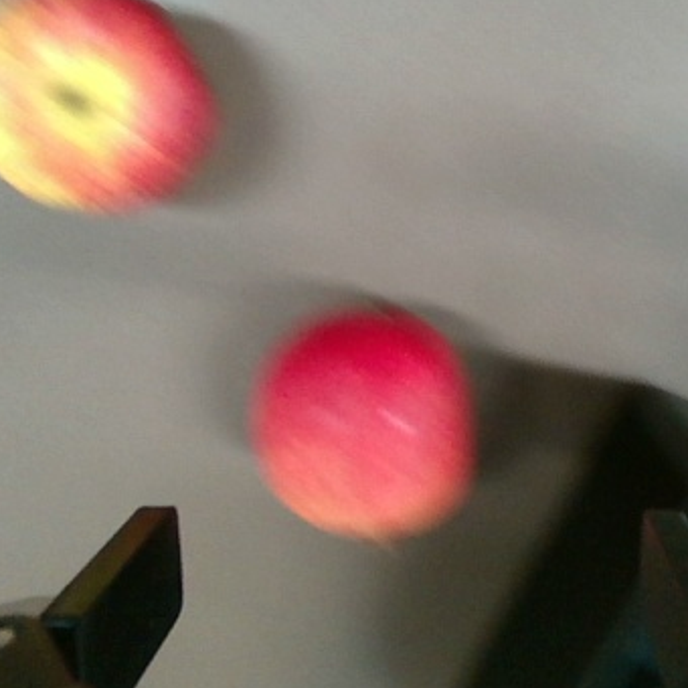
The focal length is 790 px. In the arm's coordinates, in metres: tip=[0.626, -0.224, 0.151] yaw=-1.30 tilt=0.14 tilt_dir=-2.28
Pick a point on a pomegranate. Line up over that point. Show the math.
Pomegranate: at (363, 421)
Where the gripper would land: (405, 395)
Error right in the image ≈ -0.013 m
Error up in the image ≈ -0.007 m
Image right, in the arm's axes = (cos(yaw), sin(yaw)) = (cos(-1.30), sin(-1.30)) = (0.267, -0.964)
Image up, in the arm's axes = (-sin(yaw), cos(yaw)) = (0.964, 0.267)
Move = error right * image right + error up * image up = -0.013 * (0.267, -0.964) + (-0.007) * (0.964, 0.267) = (-0.010, 0.011) m
New position = tip + move = (0.626, -0.224) + (-0.010, 0.011) = (0.616, -0.213) m
Distance to move = sqrt((-0.010)^2 + 0.011^2) = 0.015 m
Already lined up (within 0.02 m)? 0.015 < 0.02, so yes
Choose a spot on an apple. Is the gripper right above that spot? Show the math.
Apple: at (79, 96)
Where the gripper would land: (405, 395)
Error right in the image ≈ -0.092 m
Error up in the image ≈ 0.095 m
Image right, in the arm's axes = (cos(yaw), sin(yaw)) = (cos(-1.30), sin(-1.30)) = (0.267, -0.964)
Image up, in the arm's axes = (-sin(yaw), cos(yaw)) = (0.964, 0.267)
Move = error right * image right + error up * image up = -0.092 * (0.267, -0.964) + 0.095 * (0.964, 0.267) = (0.067, 0.114) m
New position = tip + move = (0.626, -0.224) + (0.067, 0.114) = (0.693, -0.110) m
Distance to move = sqrt(0.067^2 + 0.114^2) = 0.132 m
Lined up (within 0.02 m)? 0.132 >= 0.02, so no
